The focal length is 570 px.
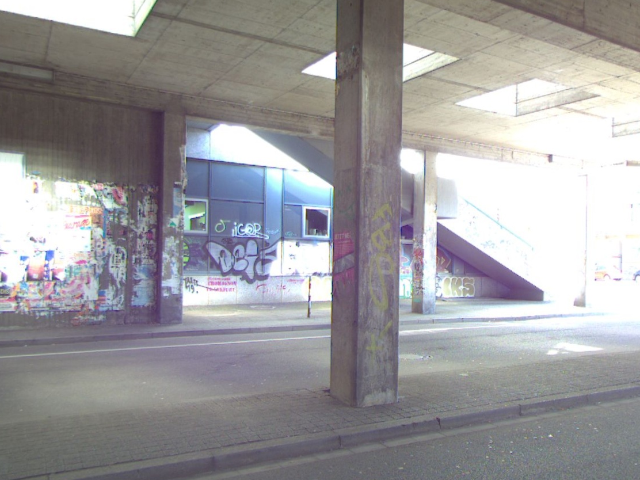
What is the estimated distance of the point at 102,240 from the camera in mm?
12129

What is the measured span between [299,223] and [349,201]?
1281cm

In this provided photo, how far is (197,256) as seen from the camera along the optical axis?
16.6 m

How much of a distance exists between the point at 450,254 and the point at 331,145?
1624 cm

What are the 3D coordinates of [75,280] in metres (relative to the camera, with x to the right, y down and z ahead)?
(-4.95, 0.80, 11.88)

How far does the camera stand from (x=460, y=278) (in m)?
21.2

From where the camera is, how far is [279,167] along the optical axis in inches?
703

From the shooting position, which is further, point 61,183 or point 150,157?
point 150,157

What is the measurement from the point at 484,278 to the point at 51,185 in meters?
15.7

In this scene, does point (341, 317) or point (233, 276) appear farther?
point (233, 276)

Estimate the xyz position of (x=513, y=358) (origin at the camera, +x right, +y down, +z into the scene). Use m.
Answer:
(2.84, 1.66, 8.10)

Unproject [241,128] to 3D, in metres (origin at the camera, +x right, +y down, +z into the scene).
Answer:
(-2.31, -3.21, 17.19)

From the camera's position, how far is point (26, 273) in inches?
452

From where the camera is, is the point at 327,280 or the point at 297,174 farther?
the point at 297,174

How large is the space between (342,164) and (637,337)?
7955mm

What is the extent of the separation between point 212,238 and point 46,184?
5766mm

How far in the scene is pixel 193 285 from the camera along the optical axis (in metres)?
16.5

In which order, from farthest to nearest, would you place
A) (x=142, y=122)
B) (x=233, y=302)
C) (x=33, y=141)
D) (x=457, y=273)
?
(x=457, y=273) > (x=233, y=302) > (x=142, y=122) > (x=33, y=141)

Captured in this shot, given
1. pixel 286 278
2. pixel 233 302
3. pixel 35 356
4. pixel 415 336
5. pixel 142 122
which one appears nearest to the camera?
pixel 35 356

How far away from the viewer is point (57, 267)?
11731mm

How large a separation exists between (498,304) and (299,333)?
338 inches

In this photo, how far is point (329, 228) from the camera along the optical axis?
557cm

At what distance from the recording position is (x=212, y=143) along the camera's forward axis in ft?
54.9
